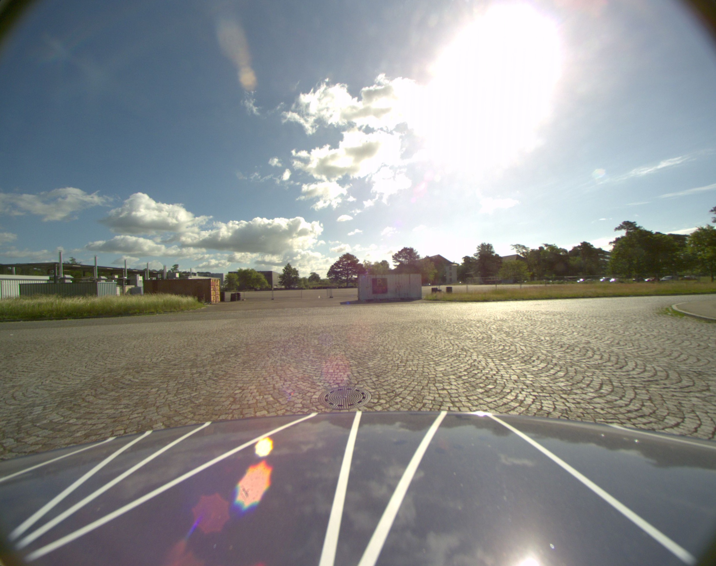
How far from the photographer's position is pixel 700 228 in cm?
4421

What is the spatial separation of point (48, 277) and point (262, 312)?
49.0 metres

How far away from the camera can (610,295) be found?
23513mm

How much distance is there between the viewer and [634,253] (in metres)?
52.3

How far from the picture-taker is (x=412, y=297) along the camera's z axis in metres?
24.8

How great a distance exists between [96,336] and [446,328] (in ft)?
43.5

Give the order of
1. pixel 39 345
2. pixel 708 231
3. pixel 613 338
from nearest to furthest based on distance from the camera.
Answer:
1. pixel 613 338
2. pixel 39 345
3. pixel 708 231

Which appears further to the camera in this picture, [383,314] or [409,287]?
[409,287]

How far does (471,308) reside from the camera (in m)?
16.0

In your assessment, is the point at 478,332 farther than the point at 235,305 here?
No

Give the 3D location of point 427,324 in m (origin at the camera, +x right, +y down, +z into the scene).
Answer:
(2.75, 1.56, 10.11)

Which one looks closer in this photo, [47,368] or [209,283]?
[47,368]

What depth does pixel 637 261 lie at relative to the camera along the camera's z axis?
52403mm

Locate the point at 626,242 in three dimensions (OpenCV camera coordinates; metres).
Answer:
(57.70, -9.23, 54.21)

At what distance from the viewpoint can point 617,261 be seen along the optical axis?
5545 cm

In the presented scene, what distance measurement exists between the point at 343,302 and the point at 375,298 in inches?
125

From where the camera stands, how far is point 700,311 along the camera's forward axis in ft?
39.5

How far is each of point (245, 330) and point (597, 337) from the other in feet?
38.4

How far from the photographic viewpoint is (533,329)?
8.75 meters

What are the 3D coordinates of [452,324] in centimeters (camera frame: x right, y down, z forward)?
(363, 151, 986)

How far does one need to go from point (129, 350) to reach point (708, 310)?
24.0 metres

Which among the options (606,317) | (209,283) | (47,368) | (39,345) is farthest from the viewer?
(209,283)

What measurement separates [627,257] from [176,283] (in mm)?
82197
